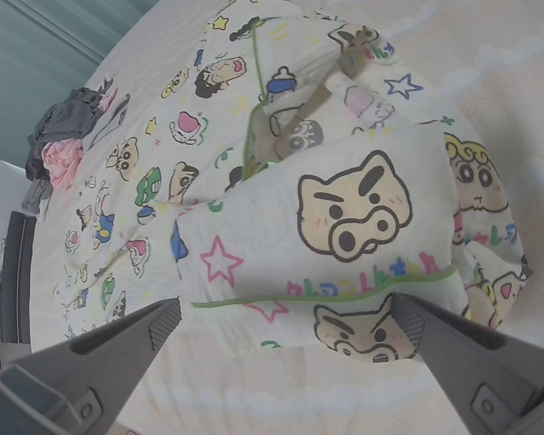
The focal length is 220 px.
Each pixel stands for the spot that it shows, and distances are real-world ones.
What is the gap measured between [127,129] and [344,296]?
0.41m

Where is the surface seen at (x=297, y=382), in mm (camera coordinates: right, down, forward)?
(15, 104, 124)

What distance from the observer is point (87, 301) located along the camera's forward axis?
0.26 metres

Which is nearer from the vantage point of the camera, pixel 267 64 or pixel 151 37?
pixel 267 64

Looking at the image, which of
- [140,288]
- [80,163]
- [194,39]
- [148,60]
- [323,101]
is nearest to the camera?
[323,101]

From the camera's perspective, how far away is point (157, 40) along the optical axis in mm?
427

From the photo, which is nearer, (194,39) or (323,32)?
(323,32)

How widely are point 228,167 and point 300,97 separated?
80mm

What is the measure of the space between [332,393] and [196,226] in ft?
0.42

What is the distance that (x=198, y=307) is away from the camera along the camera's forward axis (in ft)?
0.44

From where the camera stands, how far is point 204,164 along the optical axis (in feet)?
0.66

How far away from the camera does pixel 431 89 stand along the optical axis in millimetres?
109

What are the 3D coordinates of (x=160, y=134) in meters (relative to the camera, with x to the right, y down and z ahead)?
(-0.137, -0.098, 0.243)

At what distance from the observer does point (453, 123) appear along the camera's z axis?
0.307 feet

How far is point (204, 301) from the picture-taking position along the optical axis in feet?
0.43

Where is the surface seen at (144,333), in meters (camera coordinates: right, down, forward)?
(-0.044, 0.041, 0.069)

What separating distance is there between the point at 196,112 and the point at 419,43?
22.3 centimetres

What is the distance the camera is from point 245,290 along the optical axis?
0.12 m

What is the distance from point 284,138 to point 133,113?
1.112 ft

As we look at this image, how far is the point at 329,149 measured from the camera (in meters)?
0.09

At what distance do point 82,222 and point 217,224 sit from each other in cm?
39.7

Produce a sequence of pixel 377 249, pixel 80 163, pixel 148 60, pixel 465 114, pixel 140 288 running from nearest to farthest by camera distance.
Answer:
pixel 377 249
pixel 465 114
pixel 140 288
pixel 148 60
pixel 80 163

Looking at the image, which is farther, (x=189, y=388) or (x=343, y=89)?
(x=189, y=388)
